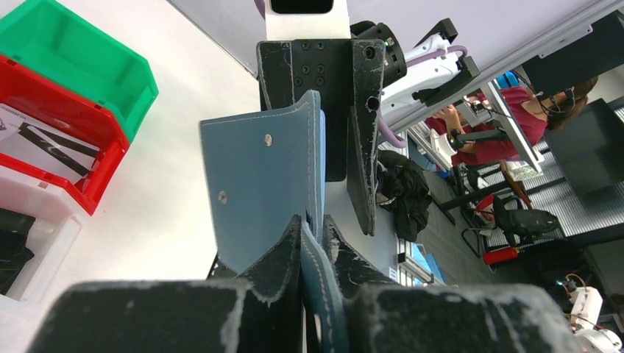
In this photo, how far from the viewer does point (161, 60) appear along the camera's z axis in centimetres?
60.2

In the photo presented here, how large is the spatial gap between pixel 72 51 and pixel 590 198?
15.039ft

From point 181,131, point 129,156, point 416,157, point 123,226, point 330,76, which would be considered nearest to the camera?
point 330,76

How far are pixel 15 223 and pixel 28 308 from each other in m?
0.095

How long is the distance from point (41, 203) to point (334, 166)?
334mm

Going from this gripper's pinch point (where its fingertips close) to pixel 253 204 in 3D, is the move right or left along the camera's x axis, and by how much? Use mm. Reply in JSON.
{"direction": "left", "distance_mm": 34}

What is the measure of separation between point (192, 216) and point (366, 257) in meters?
0.460

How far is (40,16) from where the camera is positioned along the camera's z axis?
16.39 inches

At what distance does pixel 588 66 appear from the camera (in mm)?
817

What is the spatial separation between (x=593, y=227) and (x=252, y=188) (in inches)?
175.75

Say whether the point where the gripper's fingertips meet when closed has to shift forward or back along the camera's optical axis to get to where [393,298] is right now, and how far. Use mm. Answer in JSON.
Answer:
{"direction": "back", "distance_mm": 116}

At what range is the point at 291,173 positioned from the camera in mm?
149

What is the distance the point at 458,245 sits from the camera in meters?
3.531

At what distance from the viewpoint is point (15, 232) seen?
34.9 cm

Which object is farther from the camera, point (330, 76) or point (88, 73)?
point (88, 73)

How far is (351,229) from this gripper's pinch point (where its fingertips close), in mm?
678

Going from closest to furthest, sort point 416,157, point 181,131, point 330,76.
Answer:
1. point 330,76
2. point 181,131
3. point 416,157

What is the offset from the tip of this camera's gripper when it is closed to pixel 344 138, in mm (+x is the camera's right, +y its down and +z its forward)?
(20, -45, 67)

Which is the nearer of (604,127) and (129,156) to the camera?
(129,156)

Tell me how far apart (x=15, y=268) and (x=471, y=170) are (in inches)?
187.57

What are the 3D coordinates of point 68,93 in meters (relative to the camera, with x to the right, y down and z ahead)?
(-0.302, -0.103, 0.383)

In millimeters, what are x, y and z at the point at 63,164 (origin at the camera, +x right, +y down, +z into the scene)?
(-329, -17, 410)

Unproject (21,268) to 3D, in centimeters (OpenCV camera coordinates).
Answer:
(-32.0, 9.9, 34.2)

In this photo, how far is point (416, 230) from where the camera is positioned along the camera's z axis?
0.984m

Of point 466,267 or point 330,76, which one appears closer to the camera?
point 330,76

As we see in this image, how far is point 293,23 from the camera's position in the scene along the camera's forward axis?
205mm

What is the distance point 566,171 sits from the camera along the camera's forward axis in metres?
3.706
